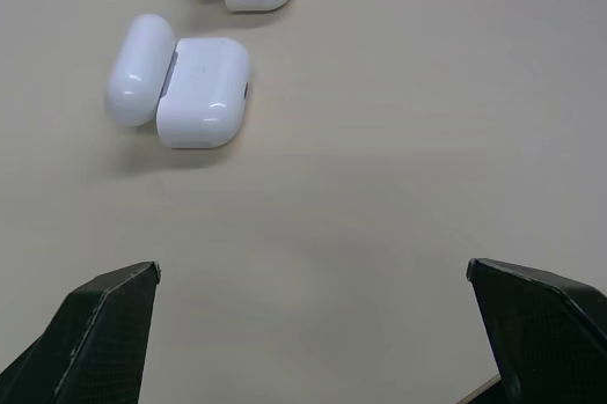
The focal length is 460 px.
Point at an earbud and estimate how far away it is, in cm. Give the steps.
Position in the image: (190, 82)
Edge pixels: (114, 66), (245, 107)
Span in the image = √((245 − 114)² + (107 − 66)²) = 137 px
Real span ≈ 5.3 cm
Distance = focal length × real span / span in the image = 460 × 5.3 / 137 = 17.8 cm
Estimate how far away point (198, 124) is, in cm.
17.7
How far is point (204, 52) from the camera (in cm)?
18.5
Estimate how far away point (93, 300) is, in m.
0.071
